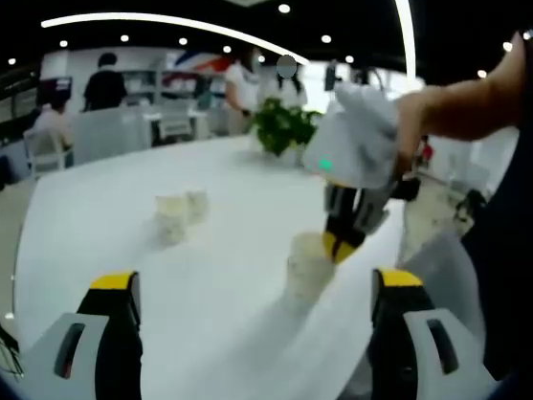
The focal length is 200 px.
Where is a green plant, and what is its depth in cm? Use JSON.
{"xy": [283, 127], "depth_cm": 76.6}
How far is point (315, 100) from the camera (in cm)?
566.0
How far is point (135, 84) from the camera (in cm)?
403.8
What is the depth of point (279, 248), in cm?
42.3
